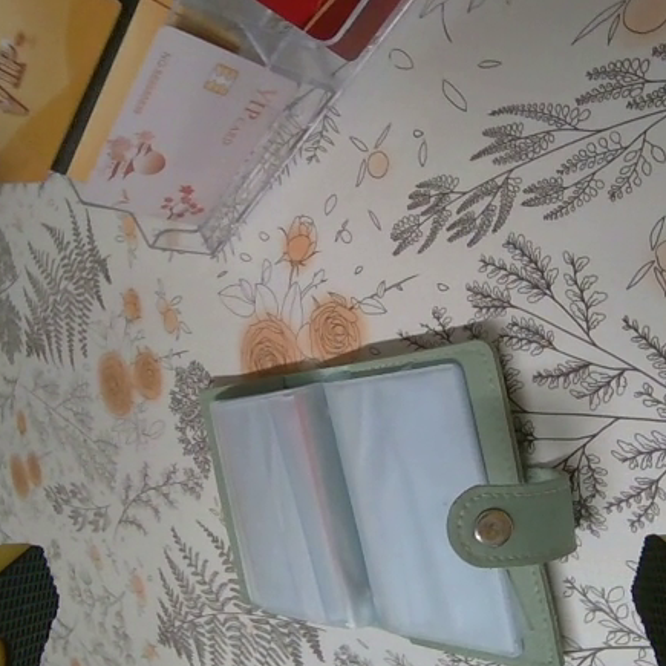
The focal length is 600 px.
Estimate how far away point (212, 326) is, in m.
0.284
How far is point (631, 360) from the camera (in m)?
0.158
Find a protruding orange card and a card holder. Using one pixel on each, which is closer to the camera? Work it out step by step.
Protruding orange card: at (3, 52), depth ≈ 18.1 cm
Card holder: at (385, 509), depth ≈ 21.0 cm
Compare the depths: 18.1 < 21.0
Answer: protruding orange card
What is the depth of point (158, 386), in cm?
32.5
